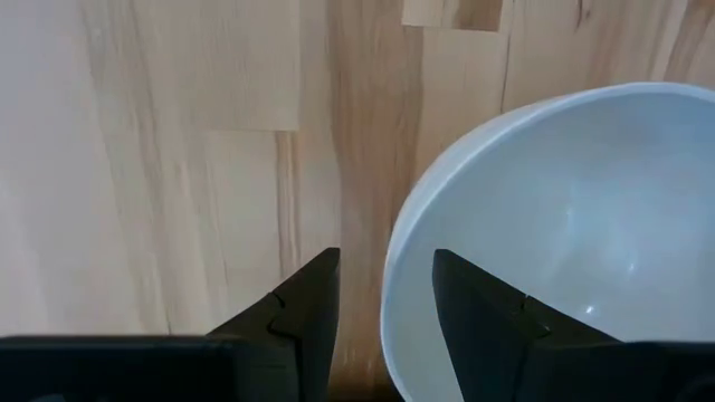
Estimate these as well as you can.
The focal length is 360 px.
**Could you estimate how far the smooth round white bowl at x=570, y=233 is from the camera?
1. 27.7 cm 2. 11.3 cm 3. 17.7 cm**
3

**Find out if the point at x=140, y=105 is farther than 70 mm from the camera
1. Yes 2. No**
1

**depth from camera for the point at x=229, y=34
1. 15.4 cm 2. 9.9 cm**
1

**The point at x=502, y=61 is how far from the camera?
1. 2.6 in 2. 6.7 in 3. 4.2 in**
2

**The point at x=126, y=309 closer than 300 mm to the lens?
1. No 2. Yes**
2

